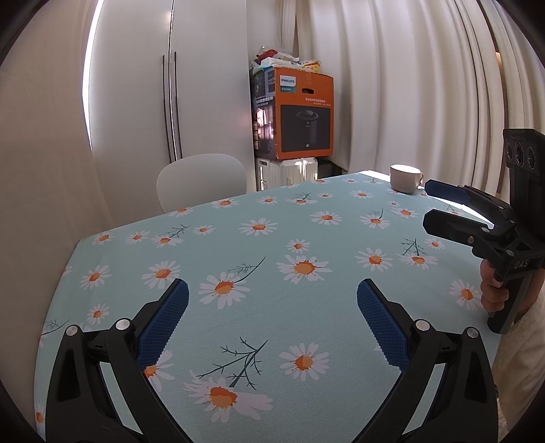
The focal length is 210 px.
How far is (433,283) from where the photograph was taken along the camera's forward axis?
210mm

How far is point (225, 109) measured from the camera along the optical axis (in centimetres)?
109.4

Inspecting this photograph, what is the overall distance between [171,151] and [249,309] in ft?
3.57

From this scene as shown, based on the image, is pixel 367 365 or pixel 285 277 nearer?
pixel 367 365

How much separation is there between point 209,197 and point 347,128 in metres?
0.95

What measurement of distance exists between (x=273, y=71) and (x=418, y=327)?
1175 mm

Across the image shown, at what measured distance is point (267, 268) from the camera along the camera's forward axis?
27.0 cm

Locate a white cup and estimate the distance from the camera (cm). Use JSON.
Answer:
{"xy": [405, 179], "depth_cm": 49.7}

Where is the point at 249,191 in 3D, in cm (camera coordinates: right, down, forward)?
(-15.0, -20.6, 138.9)

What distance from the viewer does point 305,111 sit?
1.06 m

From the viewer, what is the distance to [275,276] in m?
0.26

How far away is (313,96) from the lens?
104.7 cm

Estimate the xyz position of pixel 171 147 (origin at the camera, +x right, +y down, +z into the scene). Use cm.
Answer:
(-55.5, -41.1, 101.5)

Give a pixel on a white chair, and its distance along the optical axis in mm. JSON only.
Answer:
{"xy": [201, 180], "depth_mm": 834}

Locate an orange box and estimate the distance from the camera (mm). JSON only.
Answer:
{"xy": [300, 112], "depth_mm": 1055}

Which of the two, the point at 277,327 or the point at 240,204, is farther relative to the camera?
the point at 240,204

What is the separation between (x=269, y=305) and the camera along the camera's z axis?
21.4 cm

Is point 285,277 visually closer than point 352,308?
No

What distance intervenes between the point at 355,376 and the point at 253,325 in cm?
10.9

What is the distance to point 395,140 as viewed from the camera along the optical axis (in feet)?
2.94

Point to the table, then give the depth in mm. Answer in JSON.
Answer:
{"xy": [238, 252], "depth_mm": 307}
